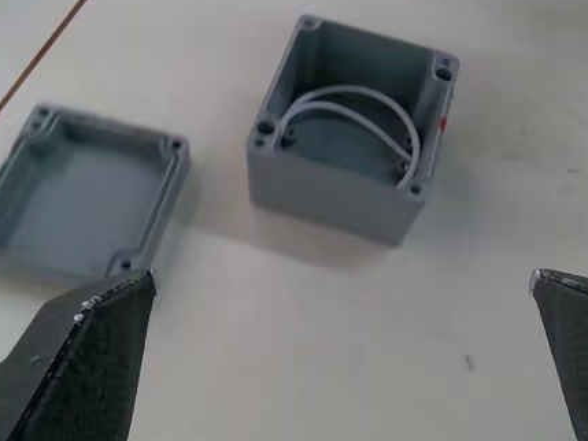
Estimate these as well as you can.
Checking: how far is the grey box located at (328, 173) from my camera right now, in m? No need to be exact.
~0.20m.
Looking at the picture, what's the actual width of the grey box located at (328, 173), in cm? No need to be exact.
~7cm.
